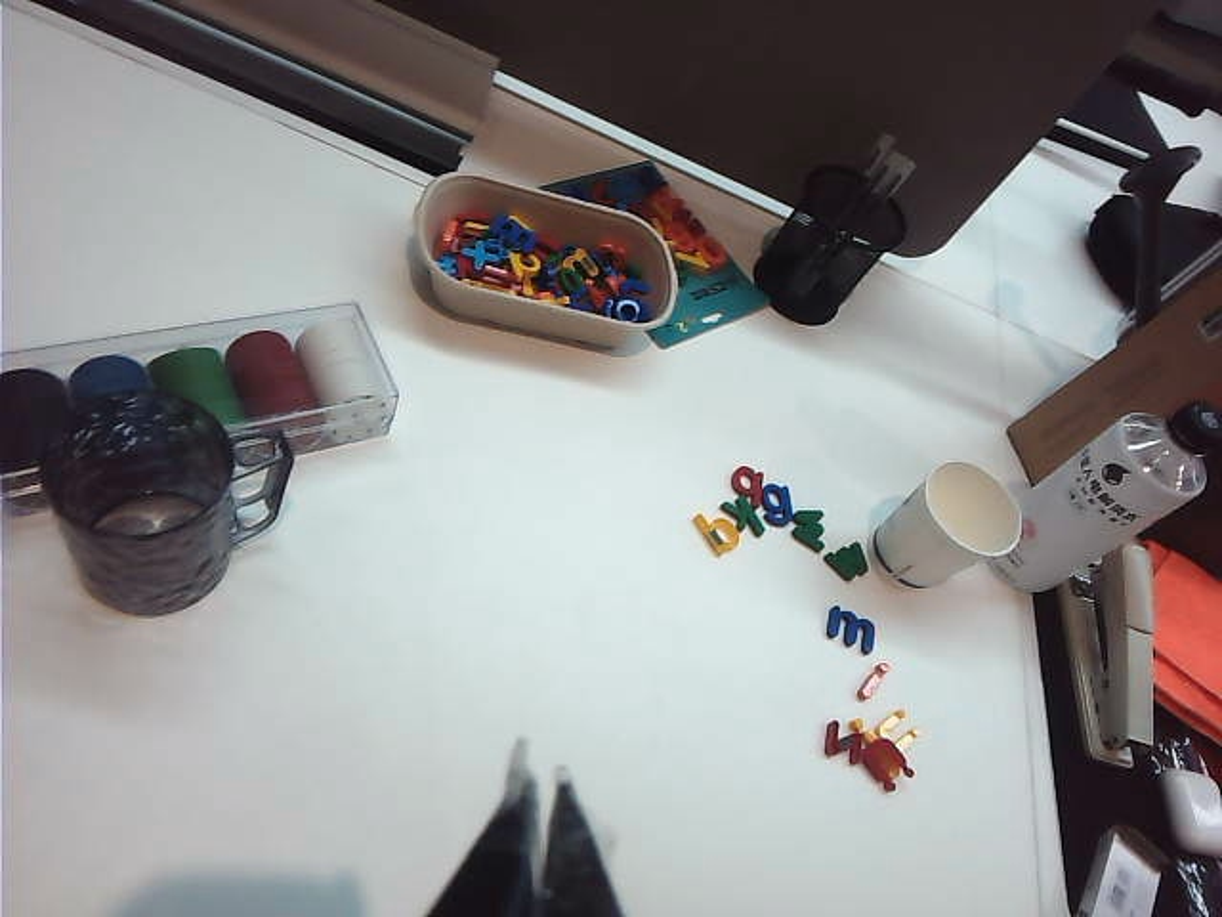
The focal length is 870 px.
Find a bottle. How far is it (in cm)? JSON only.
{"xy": [1098, 503], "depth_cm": 58.4}
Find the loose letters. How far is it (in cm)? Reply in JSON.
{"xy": [778, 505], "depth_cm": 62.9}
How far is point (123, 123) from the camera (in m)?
0.609
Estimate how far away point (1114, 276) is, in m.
0.959
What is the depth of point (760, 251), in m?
0.784
